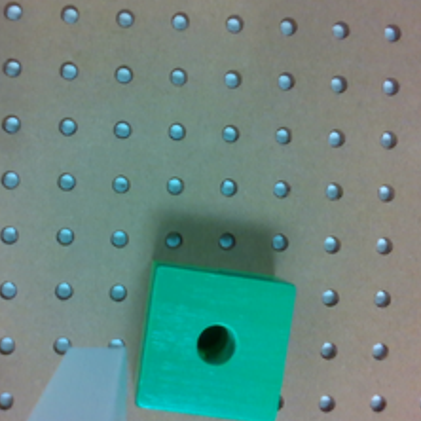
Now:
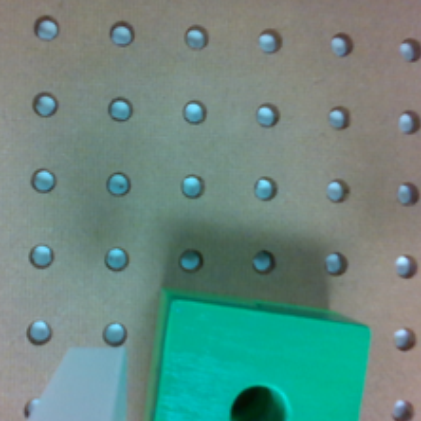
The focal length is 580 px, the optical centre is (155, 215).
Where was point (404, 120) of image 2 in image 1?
[333, 136]
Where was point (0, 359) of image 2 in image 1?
[36, 310]
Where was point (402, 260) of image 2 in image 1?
[330, 240]
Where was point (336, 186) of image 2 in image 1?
[281, 186]
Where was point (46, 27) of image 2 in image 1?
[68, 70]
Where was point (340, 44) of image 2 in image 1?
[285, 80]
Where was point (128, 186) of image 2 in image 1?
[127, 186]
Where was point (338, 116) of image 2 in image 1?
[283, 134]
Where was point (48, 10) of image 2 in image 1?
[70, 57]
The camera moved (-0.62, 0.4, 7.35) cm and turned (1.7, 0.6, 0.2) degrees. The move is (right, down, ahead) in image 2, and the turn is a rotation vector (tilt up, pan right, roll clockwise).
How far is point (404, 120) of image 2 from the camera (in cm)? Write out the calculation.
Match in image 1: (333, 136)
Lens distortion: small
Corrected for the turn = (333, 136) rotated by (-1.7, -0.6, -0.2) degrees = (326, 153)
Parallax in x = 326 - 404 = -78 px
Pixels from centre = 326 - 155 = 171 px
Depth = (focal length * move right - pixels from centre * move ahead) / parallax = (580 * (-0.62) - 171 * 7.35) / (-78) = (-359.6 - 1256.85) / (-78) = -1616.45 / (-78) = 20.7 cm
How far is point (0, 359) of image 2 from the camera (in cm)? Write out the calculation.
Match in image 1: (36, 310)
Lens distortion: small
Corrected for the turn = (36, 310) rotated by (-1.7, -0.6, -0.2) degrees = (29, 328)
Parallax in y = 328 - 359 = -31 px
Pixels from centre = 328 - 215 = 113 px
Depth = (focal length * move down - pixels from centre * move ahead) / parallax = (580 * 0.4 - 113 * 7.35) / (-31) = (232 - 830.55) / (-31) = -598.55 / (-31) = 19.3 cm
